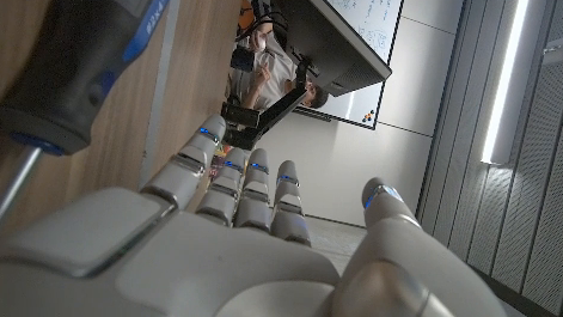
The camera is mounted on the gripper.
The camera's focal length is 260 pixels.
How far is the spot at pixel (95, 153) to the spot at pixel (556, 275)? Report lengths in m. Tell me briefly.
I get 1.79 meters.
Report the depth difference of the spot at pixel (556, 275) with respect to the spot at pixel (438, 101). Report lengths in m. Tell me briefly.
My estimate is -1.11 meters.
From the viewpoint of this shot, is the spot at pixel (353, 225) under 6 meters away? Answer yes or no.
Yes.
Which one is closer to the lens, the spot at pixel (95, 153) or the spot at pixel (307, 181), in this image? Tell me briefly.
Going with the spot at pixel (95, 153).
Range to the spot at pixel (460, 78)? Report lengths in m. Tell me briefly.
About 2.07 meters from the camera.
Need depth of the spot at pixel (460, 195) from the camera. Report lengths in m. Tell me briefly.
It's about 1.81 meters away.
